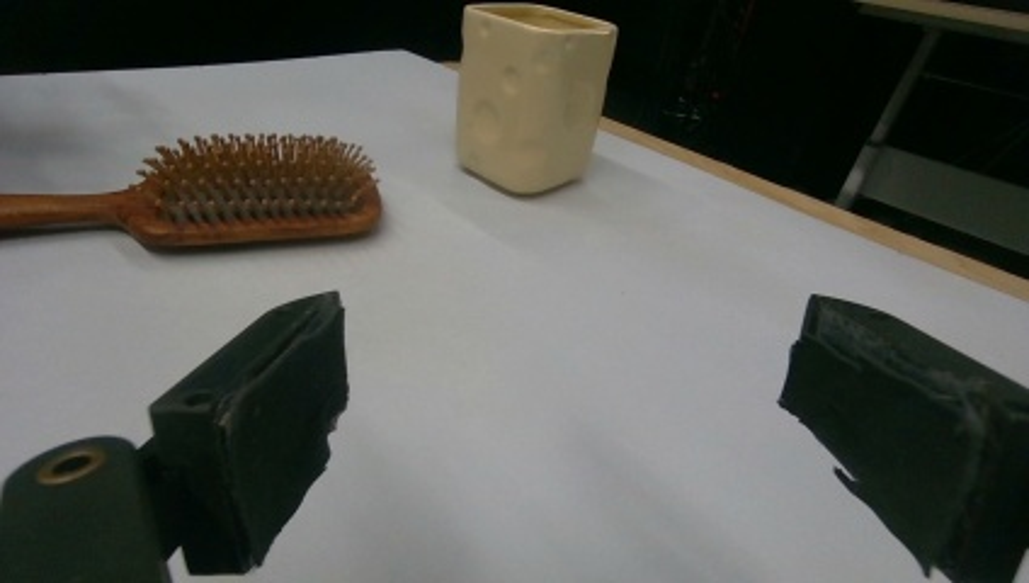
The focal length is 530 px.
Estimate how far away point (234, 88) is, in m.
0.488
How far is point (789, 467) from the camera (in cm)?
20.6
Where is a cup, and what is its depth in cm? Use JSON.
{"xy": [530, 95], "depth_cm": 32.4}
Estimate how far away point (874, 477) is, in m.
0.074
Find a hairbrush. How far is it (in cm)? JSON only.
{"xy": [231, 193], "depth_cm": 27.4}
